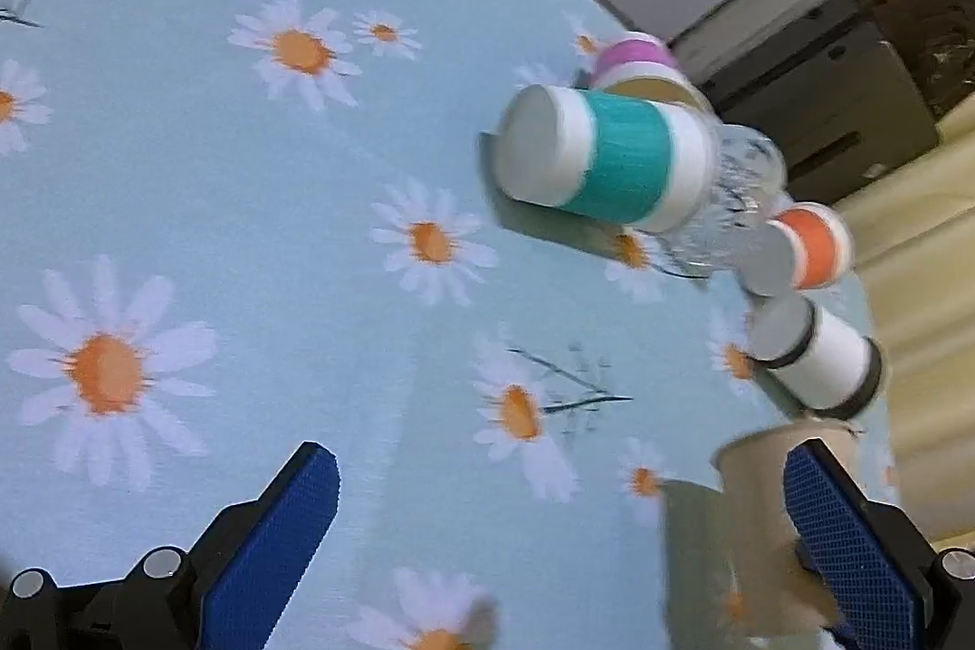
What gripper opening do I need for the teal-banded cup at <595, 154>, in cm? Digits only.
6

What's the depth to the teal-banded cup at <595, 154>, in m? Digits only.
0.23

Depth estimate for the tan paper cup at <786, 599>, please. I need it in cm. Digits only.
19

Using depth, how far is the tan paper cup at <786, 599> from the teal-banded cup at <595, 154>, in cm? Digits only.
20

